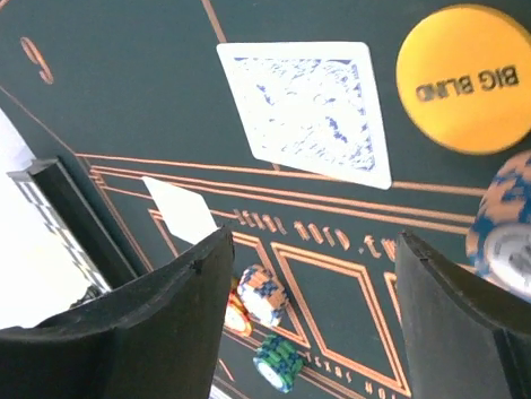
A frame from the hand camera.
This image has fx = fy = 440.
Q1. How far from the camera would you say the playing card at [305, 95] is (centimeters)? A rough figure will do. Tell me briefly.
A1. The distance between the lens and the playing card at [305, 95] is 19 cm.

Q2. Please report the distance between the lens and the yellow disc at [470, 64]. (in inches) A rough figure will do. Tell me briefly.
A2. Looking through the camera, the yellow disc at [470, 64] is about 5 in away.

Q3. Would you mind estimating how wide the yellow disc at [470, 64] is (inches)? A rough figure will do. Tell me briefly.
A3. Edge to edge, the yellow disc at [470, 64] spans 2 in.

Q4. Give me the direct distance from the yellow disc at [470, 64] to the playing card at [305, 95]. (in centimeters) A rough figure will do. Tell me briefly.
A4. Straight-line distance, the yellow disc at [470, 64] to the playing card at [305, 95]: 8 cm.

